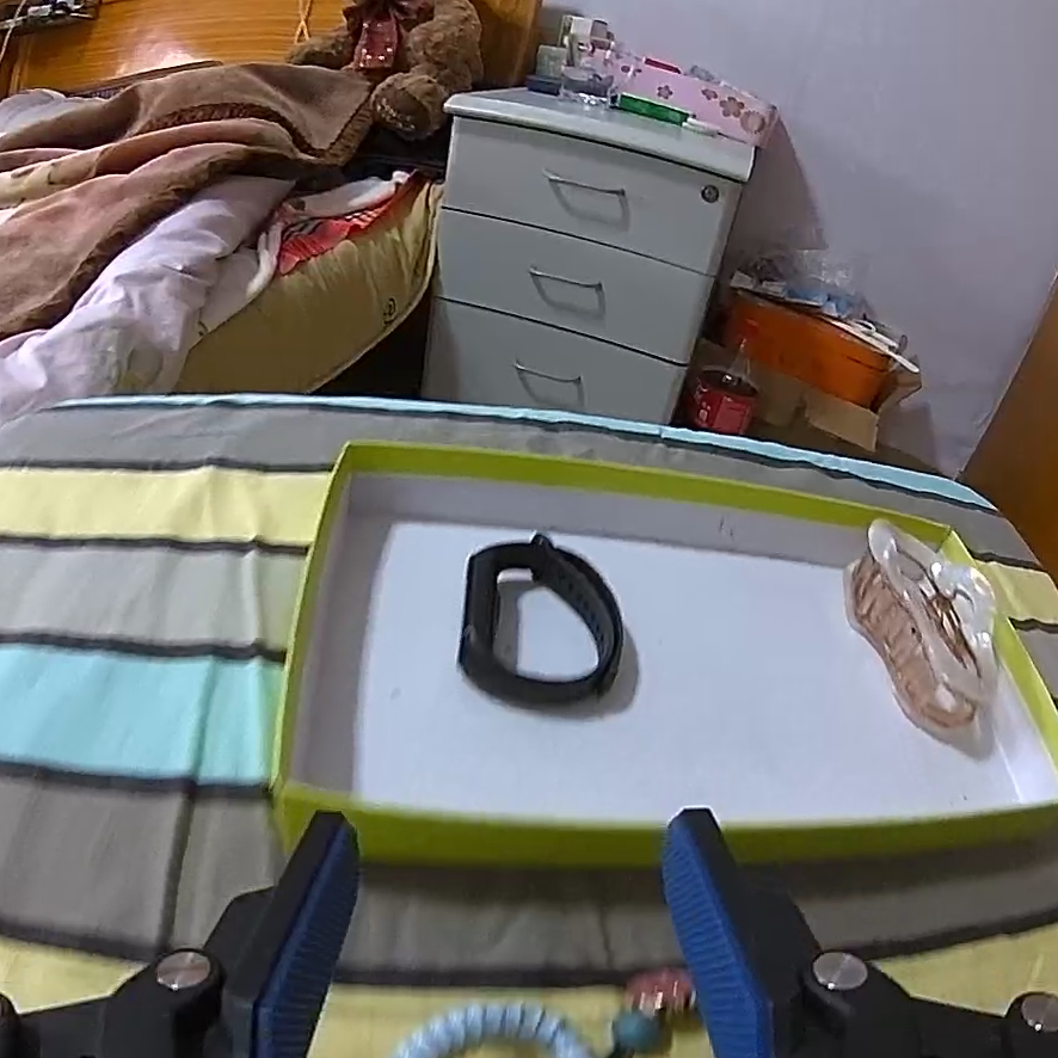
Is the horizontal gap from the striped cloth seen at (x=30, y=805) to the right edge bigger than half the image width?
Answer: yes
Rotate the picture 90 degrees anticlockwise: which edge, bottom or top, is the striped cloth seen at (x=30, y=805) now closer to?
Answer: bottom
